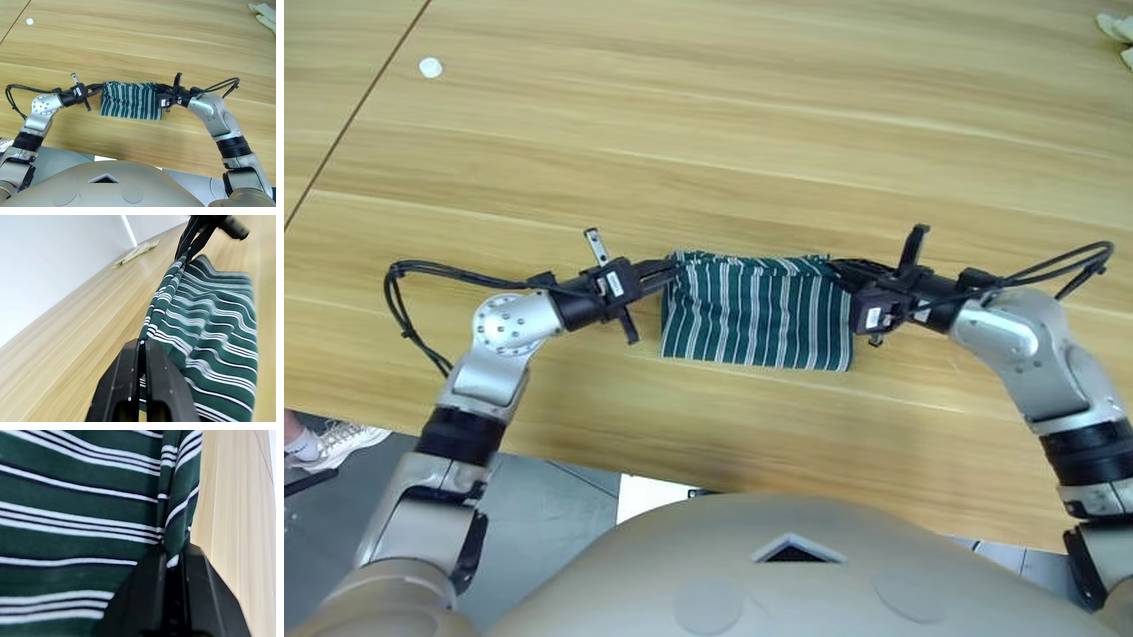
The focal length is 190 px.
### Could you estimate how far the striped cloth at (66, 498) is from the camera? Answer in m.
0.103 metres.

### How much distance separates the camera from the point at (128, 499)? Answer in m.
0.109 metres.

### At what distance from the camera does the point at (76, 499) appear? Answer in m.
0.103 metres.

### Tell me the distance between the camera and the point at (70, 448). Answer in m.
0.106 metres.

